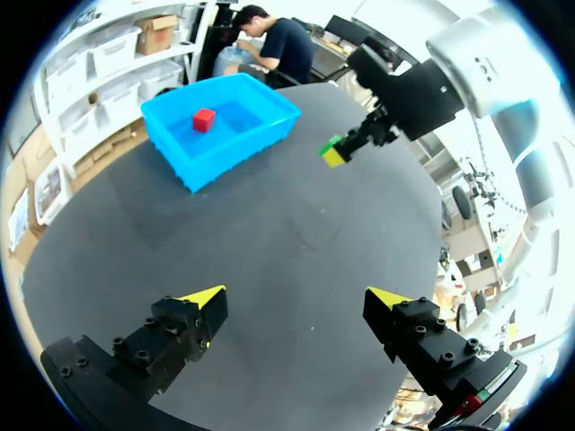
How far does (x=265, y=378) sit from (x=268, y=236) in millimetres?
192

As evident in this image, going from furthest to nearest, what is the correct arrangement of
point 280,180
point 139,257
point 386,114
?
point 280,180 > point 139,257 > point 386,114

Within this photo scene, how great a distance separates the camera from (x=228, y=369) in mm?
158

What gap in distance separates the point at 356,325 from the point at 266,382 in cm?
16.0

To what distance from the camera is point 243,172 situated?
28.2cm

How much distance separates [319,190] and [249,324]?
24.4cm

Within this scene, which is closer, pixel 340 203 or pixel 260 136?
pixel 260 136

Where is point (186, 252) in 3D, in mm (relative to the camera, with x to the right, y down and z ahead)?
(-132, 40, 200)

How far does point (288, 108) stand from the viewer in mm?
299

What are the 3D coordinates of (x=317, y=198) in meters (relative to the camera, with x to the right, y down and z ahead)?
(0.038, -0.036, 0.325)

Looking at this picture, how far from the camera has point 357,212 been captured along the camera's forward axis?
1.162 feet

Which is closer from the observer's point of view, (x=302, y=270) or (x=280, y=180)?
(x=302, y=270)

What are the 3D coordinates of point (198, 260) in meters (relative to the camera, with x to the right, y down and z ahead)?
(-0.117, 0.049, 0.203)

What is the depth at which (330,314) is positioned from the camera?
24.6cm

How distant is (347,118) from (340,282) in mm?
495

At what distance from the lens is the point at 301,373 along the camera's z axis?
0.190 meters

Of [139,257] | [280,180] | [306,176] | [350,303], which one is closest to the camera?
[139,257]

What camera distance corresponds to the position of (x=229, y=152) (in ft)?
0.759

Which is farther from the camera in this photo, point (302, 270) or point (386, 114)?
point (302, 270)

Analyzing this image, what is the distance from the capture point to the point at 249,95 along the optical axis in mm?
321

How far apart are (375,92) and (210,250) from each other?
0.830 ft

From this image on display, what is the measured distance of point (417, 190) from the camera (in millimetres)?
539

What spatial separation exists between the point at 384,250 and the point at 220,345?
327mm
